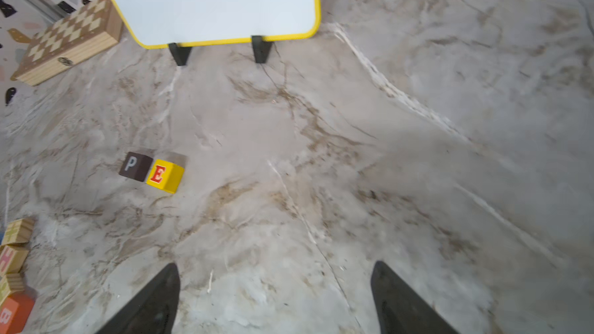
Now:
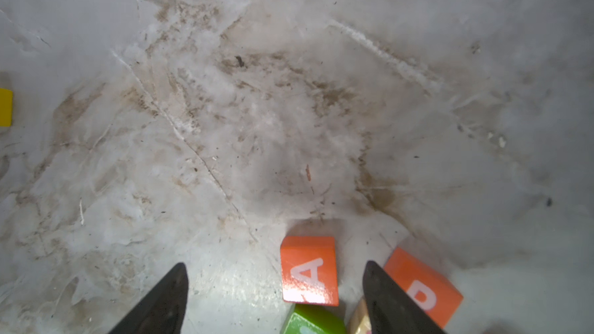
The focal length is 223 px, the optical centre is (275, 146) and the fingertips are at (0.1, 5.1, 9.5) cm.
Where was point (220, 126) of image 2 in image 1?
[350, 241]
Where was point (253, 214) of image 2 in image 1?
out of view
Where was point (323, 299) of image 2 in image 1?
out of view
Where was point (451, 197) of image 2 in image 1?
out of view
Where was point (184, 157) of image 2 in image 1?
[314, 259]
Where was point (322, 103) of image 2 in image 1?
[448, 248]
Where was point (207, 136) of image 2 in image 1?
[338, 247]
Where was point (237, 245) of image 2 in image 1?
out of view
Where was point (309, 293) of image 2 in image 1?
out of view
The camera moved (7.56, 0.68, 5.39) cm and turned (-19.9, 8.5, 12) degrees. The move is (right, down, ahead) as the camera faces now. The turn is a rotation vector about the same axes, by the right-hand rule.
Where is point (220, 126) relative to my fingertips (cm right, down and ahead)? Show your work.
Match in image 1: (350, 241)
Lens distortion: small
Without the rotation = (350, 241) rotated by (19.9, -8.5, -12) degrees = (319, 145)
Parallax in x = 319 − 220 = 99 px
Pixels from centre = 319 − 275 = 44 px
Depth = (focal length × move right − pixels from centre × move ahead) / parallax = (223 × 7.56 − 44 × 5.39) / 99 = (1685.88 − 237.16) / 99 = 1448.72 / 99 = 14.6 cm
Right of the camera = (x − centre x) × depth / focal length = (220 − 275) × 14.6 / 223 = -3.6 cm
Down from the camera = (y − centre y) × depth / focal length = (126 − 146) × 14.6 / 223 = -1.3 cm
Offset = (right, down, depth) − fingertips = (-3.6, -1.3, 14.6) − (0.1, 5.1, 9.5) = (-3.7, -6.4, 5.1) cm
Is that point where the fingertips would close? no
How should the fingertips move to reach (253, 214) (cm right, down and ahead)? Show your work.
Match in image 1: out of view, so can't triangulate
Depth by eye ≈ 14.2 cm
Right of the camera ≈ -1.4 cm
Down from the camera ≈ 4.0 cm
Offset = (right, down, depth) − fingertips = (-1.4, 4.0, 14.2) − (0.1, 5.1, 9.5) = (-1.5, -1.1, 4.7) cm
Is that point where the fingertips would close? no
